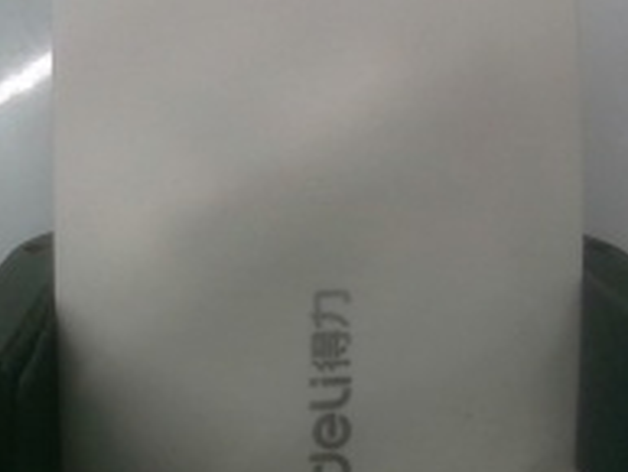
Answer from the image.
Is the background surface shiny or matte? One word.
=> Shiny
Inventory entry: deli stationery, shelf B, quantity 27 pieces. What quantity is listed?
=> 27 pieces
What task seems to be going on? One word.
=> Grasping
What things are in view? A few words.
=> pale deli-branded object, dark green gripper fingers
Checking: how far is the spot at pixel (502, 258) from my camera right now? (Unit: mm) Number only.
=> 90
